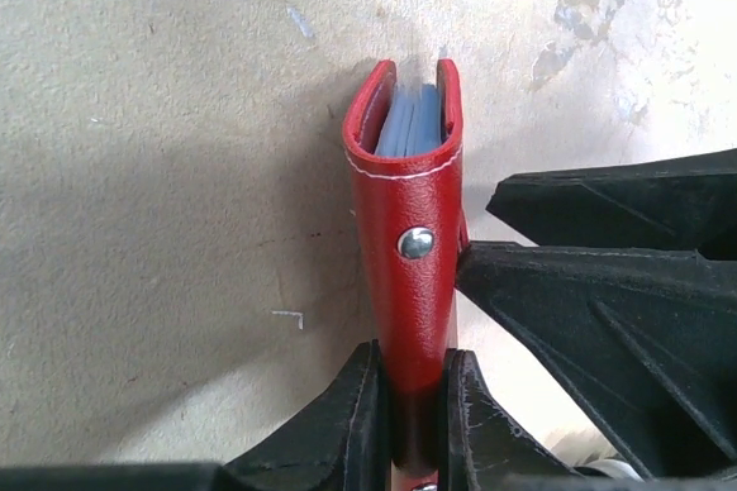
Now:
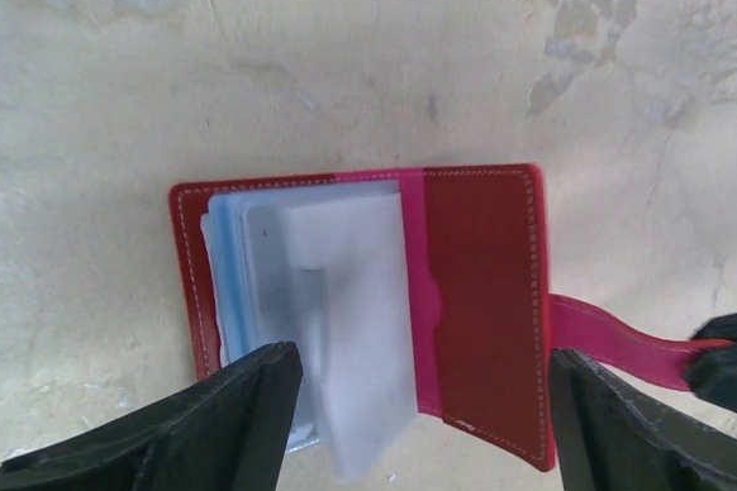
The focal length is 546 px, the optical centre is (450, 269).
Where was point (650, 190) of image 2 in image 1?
hidden
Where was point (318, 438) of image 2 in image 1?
out of view
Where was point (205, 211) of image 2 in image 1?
hidden
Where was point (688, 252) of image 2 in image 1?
hidden
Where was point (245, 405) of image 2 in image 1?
on the gripper
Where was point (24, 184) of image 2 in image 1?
out of view
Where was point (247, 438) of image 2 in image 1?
on the gripper
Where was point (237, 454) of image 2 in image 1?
on the gripper
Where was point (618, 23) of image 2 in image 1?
out of view
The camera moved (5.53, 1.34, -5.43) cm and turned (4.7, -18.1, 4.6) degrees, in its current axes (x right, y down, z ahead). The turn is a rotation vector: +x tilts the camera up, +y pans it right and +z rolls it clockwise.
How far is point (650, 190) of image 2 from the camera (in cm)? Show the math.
Match in image 1: hidden, so can't triangulate
Depth ≈ 30.6 cm
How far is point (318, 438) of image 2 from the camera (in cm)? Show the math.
Match in image 1: out of view, so can't triangulate
Depth ≈ 19.1 cm
